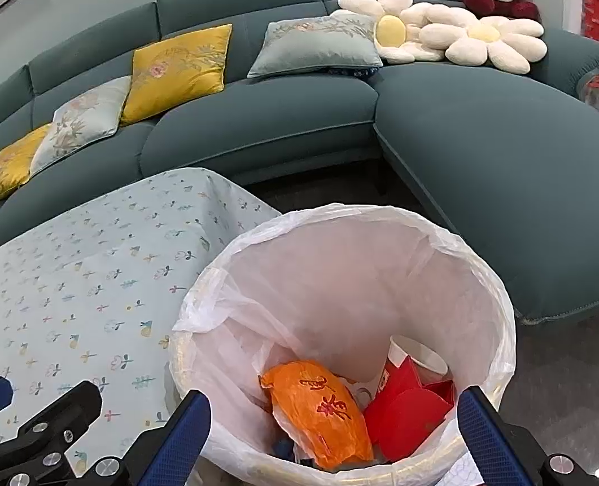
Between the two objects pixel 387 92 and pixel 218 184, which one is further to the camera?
pixel 387 92

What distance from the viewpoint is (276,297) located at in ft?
1.145

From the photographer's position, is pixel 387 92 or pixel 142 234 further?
pixel 387 92

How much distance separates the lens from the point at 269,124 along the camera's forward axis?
924 millimetres

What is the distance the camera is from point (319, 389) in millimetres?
329

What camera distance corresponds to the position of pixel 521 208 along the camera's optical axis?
0.428 m

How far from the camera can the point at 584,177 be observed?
0.442 metres

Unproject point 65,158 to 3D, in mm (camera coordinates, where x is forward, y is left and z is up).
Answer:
(1022, 831, 337)

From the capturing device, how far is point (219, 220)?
470 mm

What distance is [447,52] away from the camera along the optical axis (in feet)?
3.482

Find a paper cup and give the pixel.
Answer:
[418,354]

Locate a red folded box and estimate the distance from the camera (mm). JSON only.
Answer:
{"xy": [409, 410], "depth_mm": 268}

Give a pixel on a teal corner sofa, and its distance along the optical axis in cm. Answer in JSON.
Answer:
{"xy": [502, 147], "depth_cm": 52.9}

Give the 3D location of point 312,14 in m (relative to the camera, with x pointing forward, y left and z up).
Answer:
(1.263, -0.026, 0.983)

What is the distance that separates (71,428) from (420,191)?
67.6 cm

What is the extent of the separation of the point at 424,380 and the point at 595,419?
57.8 cm

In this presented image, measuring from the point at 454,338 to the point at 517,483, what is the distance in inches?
10.08

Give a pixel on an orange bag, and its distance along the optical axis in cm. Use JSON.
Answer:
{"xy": [319, 407], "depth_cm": 30.5}

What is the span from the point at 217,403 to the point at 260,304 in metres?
0.111

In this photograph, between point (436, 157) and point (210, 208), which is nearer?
point (210, 208)

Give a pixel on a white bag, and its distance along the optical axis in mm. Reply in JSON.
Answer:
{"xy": [349, 238], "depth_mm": 338}

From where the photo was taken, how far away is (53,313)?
0.338 m
